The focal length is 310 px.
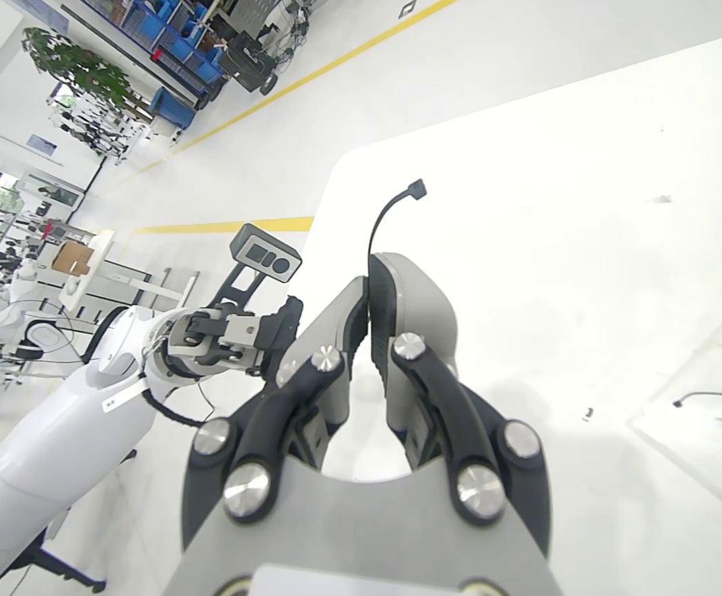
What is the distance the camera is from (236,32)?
3158mm

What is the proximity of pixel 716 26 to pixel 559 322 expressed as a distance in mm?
1418

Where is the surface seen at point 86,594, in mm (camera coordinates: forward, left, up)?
(2093, 1674, -1792)

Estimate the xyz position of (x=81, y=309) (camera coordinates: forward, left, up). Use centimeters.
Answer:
(304.4, 265.8, -8.5)

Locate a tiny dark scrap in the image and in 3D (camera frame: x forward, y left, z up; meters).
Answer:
(589, 413), at (0.267, -0.195, -0.096)

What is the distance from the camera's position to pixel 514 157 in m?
0.389

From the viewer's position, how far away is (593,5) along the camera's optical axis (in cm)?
114.8

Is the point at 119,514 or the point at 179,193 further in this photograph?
the point at 179,193

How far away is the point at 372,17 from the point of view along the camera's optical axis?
2.289 m

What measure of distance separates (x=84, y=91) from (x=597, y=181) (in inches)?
266.92

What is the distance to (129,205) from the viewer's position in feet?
16.785

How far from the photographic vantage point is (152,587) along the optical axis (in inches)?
68.39

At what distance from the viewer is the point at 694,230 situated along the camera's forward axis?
0.257 metres

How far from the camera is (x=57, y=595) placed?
7.610 feet

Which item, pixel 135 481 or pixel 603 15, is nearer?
pixel 603 15

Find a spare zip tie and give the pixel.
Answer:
(678, 403)

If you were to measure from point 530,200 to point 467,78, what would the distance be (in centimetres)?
150.6

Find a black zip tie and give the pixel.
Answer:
[383, 215]

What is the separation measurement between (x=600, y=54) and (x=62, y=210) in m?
7.502

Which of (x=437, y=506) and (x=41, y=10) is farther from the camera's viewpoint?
(x=41, y=10)
